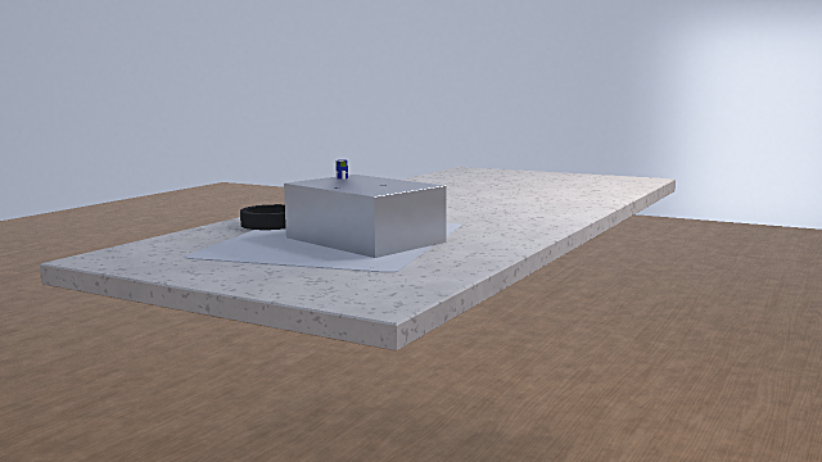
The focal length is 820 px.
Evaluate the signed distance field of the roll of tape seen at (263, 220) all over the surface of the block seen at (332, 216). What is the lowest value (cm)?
approx. 5.6 cm
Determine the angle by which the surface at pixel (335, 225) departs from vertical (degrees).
approx. 0 deg
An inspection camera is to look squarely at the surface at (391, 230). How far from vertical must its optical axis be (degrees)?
approx. 90 deg
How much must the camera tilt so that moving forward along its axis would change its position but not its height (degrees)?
approx. 11 deg
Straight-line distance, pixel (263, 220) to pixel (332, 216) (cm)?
approx. 18.2 cm
